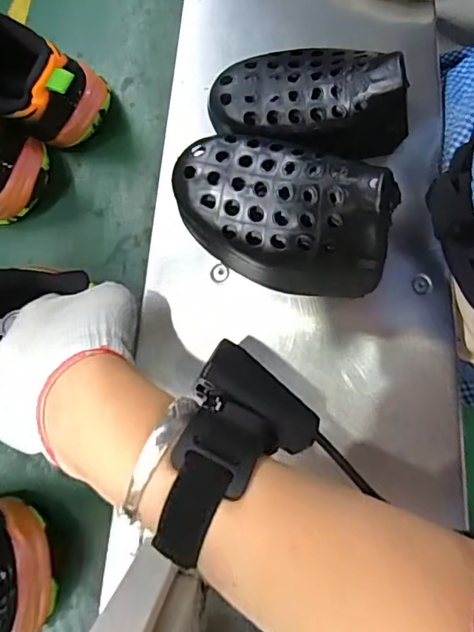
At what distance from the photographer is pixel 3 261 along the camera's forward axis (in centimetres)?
45.4

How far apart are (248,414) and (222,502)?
54mm

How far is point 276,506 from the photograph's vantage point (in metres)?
0.25

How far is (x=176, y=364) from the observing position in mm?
404

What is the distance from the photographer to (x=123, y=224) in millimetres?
439

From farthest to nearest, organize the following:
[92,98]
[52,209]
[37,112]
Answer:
1. [52,209]
2. [92,98]
3. [37,112]

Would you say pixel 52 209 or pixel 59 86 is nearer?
pixel 59 86

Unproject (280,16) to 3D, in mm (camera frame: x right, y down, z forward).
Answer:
(38, -279, 405)

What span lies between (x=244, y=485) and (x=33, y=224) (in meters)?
0.30

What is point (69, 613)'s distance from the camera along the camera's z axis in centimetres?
43.8

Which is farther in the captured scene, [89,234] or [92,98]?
[89,234]

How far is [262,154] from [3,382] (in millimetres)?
197

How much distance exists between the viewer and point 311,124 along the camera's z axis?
32.7cm

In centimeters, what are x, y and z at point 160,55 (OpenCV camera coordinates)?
(-7.7, -24.8, 43.0)

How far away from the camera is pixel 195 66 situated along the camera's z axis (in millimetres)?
395

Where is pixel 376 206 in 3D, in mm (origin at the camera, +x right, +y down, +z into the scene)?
(79, -64, 275)

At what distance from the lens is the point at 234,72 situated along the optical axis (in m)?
0.34

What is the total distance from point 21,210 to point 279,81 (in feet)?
0.78

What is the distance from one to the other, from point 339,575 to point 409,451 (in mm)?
170

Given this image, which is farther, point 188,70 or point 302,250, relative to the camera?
point 188,70

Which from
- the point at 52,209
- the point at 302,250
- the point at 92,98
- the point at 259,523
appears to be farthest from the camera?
the point at 52,209

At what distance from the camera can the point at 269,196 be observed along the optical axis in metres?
0.30

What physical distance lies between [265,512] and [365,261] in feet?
0.47
